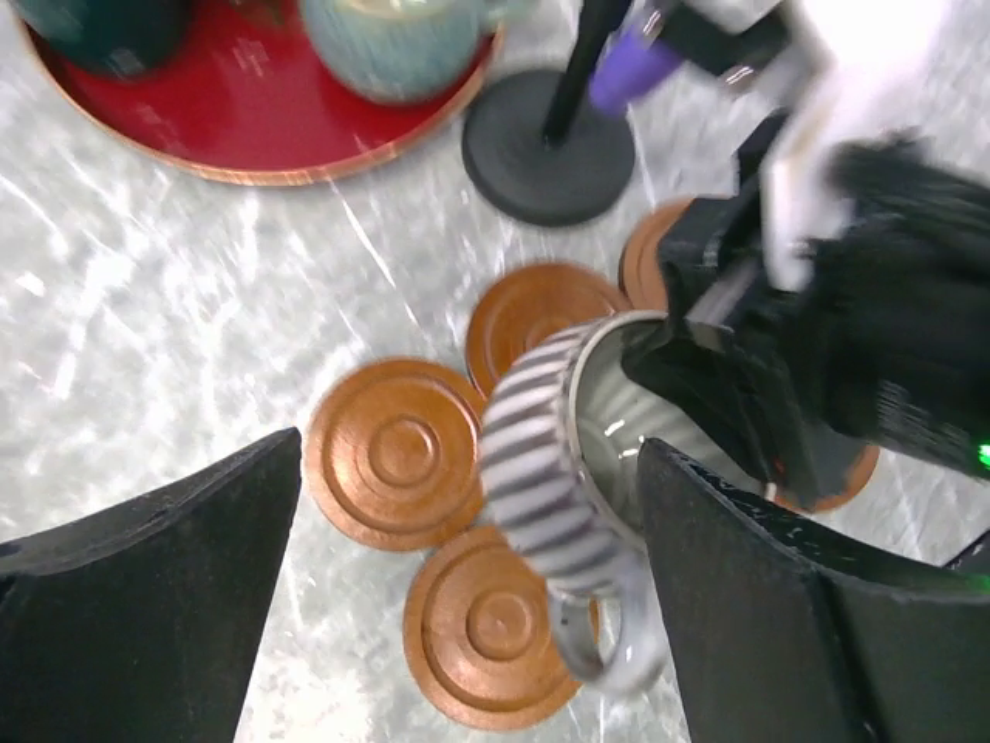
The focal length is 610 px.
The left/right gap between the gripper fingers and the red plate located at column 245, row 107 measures 152 mm to the left.
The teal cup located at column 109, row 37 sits 347 mm from the gripper's fingertips.
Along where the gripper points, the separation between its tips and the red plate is 284 mm.
